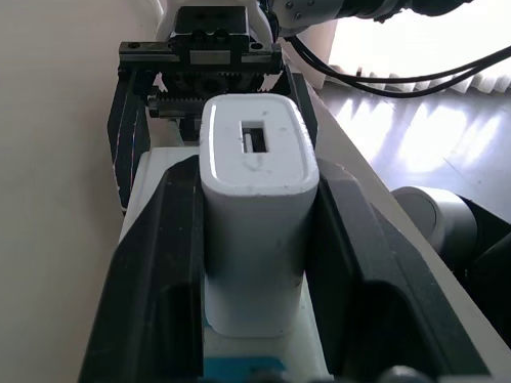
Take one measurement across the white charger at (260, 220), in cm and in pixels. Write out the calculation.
Physical size ~ 5.7 cm
Endpoints: (256, 94), (265, 337)
Apparent size = sqrt((265 - 256)**2 + (337 - 94)**2) = 243 px
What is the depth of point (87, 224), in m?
0.172
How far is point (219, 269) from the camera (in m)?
0.082
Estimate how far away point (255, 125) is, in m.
0.091
